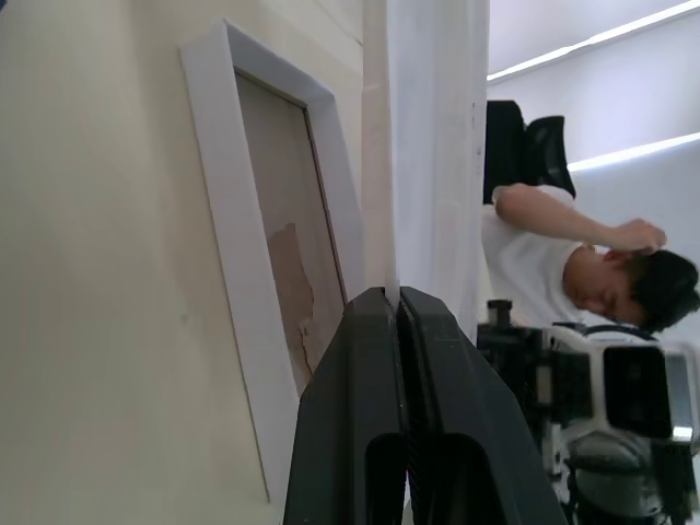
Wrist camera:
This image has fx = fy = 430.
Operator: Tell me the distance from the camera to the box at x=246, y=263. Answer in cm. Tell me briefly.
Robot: 16.6 cm or so.
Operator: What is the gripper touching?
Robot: A thin white panel
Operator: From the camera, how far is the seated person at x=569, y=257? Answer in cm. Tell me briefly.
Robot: Roughly 103.5 cm from the viewpoint.
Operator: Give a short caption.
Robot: Robot gripper at work as someone sits nearby
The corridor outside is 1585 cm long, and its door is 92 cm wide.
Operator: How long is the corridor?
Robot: 1585 cm
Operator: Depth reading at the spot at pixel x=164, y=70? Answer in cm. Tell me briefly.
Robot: Close to 15.5 cm.
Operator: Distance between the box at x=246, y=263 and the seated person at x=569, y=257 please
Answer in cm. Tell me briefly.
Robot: Just about 103.5 cm.
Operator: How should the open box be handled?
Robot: Gently, by its rim, without crushing it
